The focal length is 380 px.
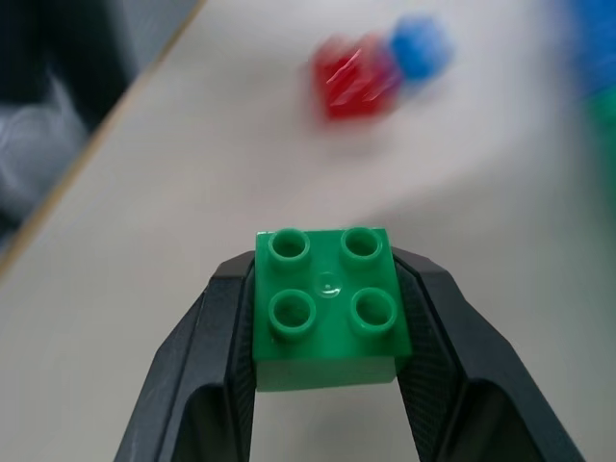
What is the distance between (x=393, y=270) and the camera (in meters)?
0.08

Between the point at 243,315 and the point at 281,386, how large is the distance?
0.03 meters

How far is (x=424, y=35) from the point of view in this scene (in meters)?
0.18

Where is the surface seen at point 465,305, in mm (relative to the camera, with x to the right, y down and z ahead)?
(29, 14, 68)

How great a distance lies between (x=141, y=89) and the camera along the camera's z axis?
0.19 m

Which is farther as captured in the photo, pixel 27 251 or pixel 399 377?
pixel 27 251

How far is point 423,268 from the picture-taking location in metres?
0.08

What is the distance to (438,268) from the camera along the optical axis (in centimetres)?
7.9

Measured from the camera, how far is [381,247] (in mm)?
82

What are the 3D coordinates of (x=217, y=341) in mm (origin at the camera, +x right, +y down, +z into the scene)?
(-14, 18, 63)

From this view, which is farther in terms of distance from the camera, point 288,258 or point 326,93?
point 326,93

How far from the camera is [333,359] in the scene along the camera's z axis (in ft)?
0.23

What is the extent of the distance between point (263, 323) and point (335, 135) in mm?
122

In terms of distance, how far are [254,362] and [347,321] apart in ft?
0.06

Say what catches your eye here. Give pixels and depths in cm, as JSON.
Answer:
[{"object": "green block", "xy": [327, 305], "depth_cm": 7.7}]

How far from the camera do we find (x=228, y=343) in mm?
62

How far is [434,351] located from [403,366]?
15 millimetres
